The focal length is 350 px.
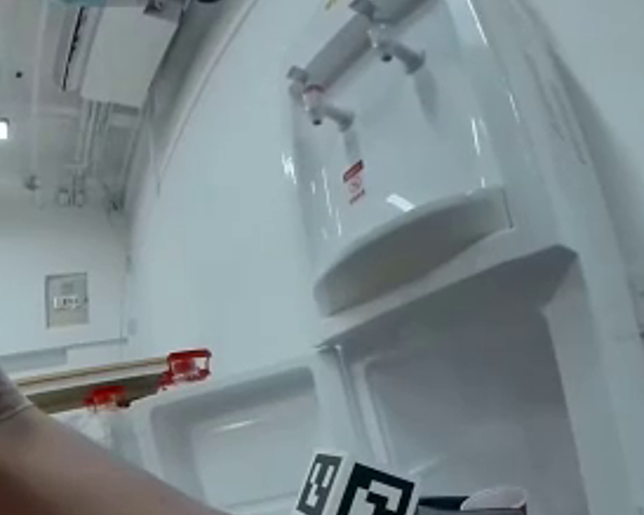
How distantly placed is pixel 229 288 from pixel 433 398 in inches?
46.14

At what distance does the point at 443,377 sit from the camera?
1.507 feet

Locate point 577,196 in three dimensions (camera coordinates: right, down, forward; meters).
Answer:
(0.221, -0.071, 0.277)

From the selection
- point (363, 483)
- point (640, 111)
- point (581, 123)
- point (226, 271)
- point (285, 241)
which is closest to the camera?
point (363, 483)

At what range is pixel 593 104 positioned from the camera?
0.425 meters

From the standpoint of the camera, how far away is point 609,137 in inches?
15.67

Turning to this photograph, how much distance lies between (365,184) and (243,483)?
15.64 inches

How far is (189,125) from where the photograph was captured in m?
2.376

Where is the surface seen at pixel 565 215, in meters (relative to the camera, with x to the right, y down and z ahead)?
(0.164, -0.040, 0.217)

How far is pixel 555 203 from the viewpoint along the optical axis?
8.47 inches

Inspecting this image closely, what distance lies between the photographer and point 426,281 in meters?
0.273

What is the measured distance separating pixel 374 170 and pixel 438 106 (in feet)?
0.311

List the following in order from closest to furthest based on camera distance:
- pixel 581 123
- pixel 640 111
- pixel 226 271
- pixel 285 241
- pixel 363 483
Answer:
pixel 363 483
pixel 640 111
pixel 581 123
pixel 285 241
pixel 226 271

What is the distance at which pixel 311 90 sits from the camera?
43.3cm

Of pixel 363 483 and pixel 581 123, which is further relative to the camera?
pixel 581 123

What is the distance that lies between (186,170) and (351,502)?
2283 mm

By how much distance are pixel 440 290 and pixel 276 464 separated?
12.77 inches

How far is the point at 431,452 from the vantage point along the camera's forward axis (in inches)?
15.03

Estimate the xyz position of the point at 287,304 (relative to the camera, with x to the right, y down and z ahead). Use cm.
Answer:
(-9.9, 13.1, 108.1)

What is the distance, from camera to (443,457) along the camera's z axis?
0.388 metres

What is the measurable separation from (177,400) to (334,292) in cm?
28.2

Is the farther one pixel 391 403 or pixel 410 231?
pixel 391 403

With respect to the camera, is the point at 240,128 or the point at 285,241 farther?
the point at 240,128
